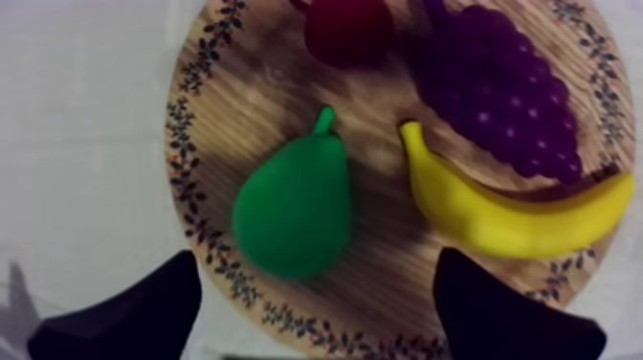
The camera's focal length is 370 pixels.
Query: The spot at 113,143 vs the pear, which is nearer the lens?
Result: the pear
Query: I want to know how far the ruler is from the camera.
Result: not found
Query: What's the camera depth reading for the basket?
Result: not in the image
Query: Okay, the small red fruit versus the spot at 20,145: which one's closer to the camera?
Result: the small red fruit
